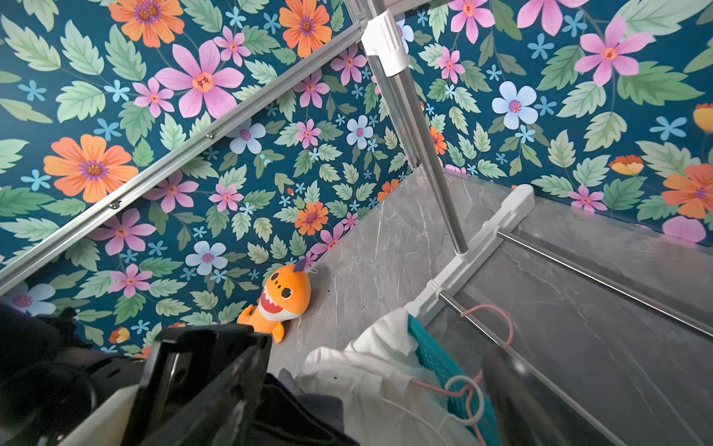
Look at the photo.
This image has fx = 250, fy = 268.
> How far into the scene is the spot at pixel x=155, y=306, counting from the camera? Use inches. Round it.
Depth: 24 in.
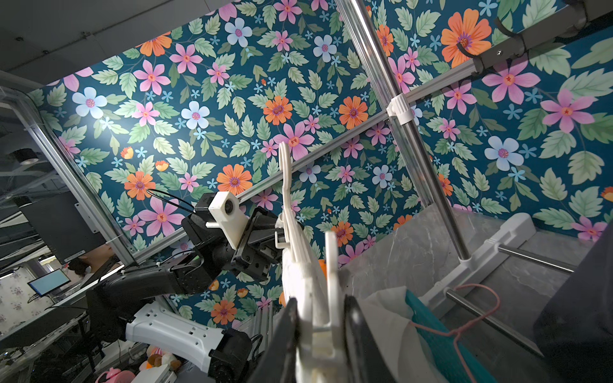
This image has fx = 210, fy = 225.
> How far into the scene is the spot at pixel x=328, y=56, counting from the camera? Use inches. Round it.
Depth: 31 in.
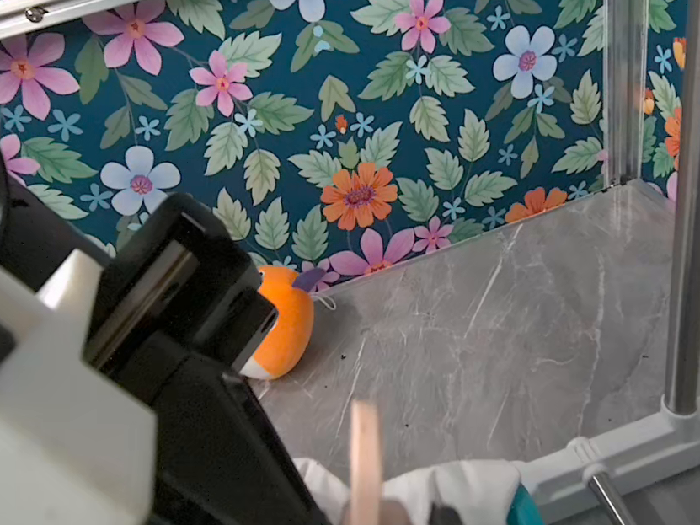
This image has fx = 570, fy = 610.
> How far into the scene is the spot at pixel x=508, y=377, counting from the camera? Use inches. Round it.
Depth: 23 in.
